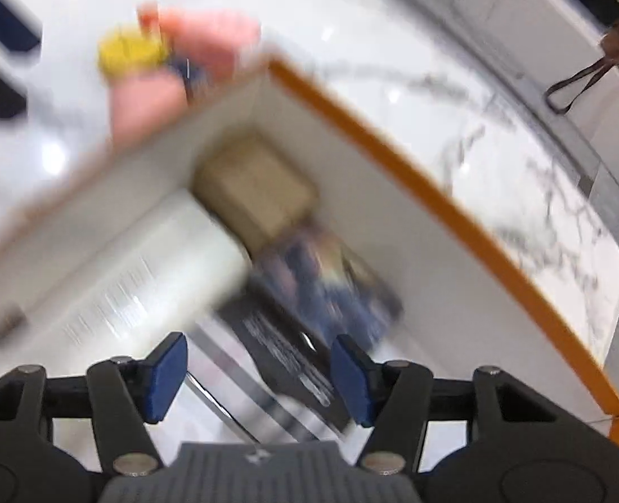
Question: Camera distance of the white roll at (149,279)? [centimetres] No need to be exact.
Answer: The white roll at (149,279) sits about 21 centimeters away.

Question: distance camera pixel (390,45)
[centimetres] No need to be exact.
Answer: 42 centimeters or so.

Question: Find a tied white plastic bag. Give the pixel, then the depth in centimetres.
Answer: I don't see a tied white plastic bag.

Question: I'd like to know how much farther pixel (88,154) is than pixel (201,308) from where the camera is. [centimetres] No need to be exact.
Answer: Approximately 4 centimeters.

